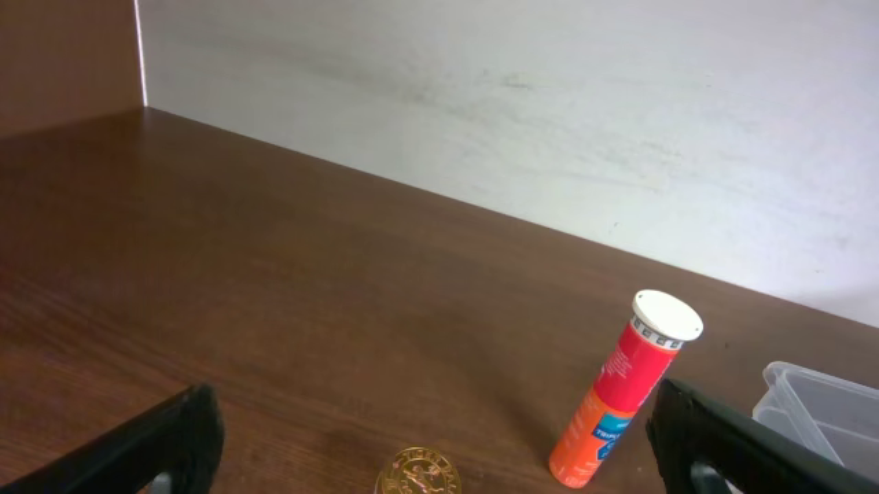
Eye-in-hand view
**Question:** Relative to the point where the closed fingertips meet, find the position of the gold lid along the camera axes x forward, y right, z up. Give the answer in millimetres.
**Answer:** (166, -12, -99)

